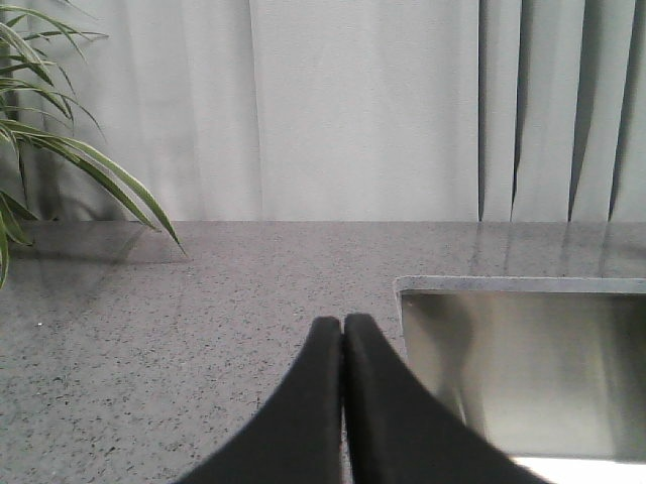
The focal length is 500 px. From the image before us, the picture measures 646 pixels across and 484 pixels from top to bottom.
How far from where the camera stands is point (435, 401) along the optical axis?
0.245 feet

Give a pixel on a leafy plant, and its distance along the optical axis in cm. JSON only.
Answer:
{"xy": [40, 132], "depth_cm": 48.7}

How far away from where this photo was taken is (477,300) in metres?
0.458

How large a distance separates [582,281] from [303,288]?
0.264 meters

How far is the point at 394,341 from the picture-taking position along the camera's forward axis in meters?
0.365

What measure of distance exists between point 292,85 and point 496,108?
9.53 inches

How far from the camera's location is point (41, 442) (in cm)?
27.5

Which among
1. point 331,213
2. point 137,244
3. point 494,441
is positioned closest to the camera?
point 494,441

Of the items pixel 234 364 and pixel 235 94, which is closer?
pixel 234 364

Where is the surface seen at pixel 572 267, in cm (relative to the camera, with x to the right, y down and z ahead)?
(25.8, 4.3, 48.9)

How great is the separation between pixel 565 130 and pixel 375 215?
24.1cm

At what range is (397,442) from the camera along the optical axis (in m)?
0.064

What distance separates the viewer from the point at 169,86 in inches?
23.96

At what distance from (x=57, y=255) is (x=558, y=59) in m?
0.600

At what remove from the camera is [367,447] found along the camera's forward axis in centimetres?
6.8

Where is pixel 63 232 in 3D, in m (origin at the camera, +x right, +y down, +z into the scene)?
(-0.311, 0.011, 0.625)

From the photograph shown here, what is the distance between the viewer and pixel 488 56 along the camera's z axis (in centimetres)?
56.8
